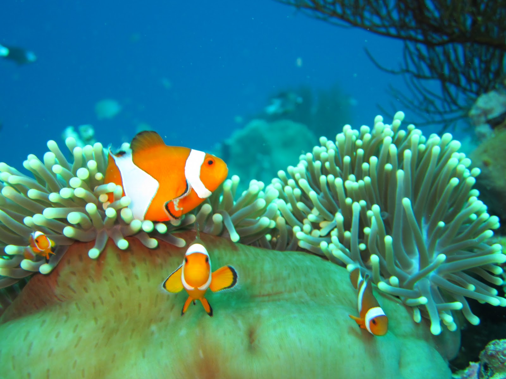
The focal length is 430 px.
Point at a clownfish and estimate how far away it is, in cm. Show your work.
Position in the image: (164, 177)
Edges: (105, 172), (222, 181)
Size in pixels = √((222 - 105)² + (181 - 172)²) = 117 px
Actual size ≈ 7.0 cm
Depth = focal length × actual size / size in pixels = 430 × 7.0 / 117 = 25.7 cm
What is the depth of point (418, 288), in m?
0.298
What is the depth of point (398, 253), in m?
0.302
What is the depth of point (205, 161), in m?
0.252
